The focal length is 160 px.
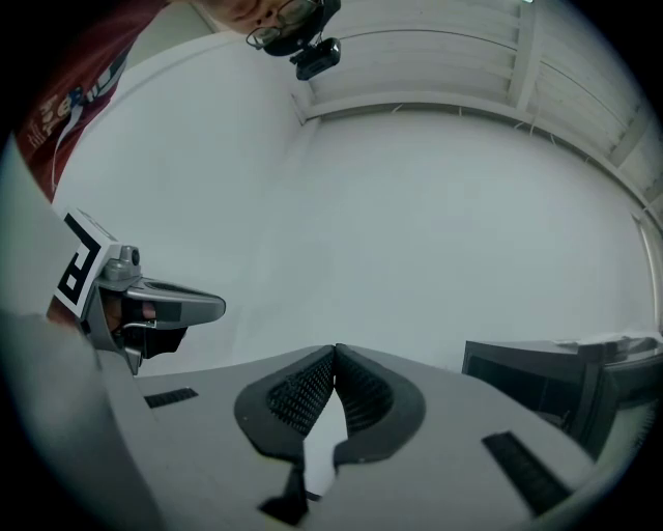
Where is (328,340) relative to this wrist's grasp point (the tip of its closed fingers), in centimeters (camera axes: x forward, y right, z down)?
(54.4, -1.3, 28.9)

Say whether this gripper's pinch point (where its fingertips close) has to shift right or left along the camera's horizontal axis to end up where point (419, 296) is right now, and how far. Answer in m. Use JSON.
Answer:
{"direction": "right", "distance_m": 0.377}

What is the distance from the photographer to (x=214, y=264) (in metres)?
0.698

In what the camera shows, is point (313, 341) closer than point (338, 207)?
Yes

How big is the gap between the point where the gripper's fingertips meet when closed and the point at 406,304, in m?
0.621

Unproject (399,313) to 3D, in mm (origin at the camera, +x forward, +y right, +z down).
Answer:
(619, 279, 214)

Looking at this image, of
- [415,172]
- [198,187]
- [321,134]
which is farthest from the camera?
[321,134]

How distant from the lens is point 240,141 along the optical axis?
745mm

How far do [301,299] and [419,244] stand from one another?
0.626m

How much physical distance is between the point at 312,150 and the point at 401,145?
0.706m

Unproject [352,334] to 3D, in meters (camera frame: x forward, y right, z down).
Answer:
(0.636, 0.083, 0.306)

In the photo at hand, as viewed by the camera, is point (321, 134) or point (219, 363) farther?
point (321, 134)

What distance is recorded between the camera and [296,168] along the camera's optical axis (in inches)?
42.00

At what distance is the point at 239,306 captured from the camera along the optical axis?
819 mm

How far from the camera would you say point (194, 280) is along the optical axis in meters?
0.599

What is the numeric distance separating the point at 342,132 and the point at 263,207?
97.7 cm

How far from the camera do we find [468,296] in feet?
1.831

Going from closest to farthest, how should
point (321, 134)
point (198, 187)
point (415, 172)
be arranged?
point (198, 187) < point (415, 172) < point (321, 134)

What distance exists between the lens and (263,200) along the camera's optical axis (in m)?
0.976

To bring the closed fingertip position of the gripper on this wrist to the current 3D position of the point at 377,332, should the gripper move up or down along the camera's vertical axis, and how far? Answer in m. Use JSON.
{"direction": "down", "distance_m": 0.238}

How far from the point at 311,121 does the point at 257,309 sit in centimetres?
178.5

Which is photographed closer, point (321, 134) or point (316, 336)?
point (316, 336)

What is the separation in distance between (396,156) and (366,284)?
3.005ft

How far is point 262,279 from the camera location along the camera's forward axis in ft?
2.745

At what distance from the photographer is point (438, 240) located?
2.219 ft

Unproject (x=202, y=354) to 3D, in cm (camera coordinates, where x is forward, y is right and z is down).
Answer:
(59.5, -67.0, 46.6)

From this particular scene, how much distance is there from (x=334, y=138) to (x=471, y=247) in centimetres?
131.0
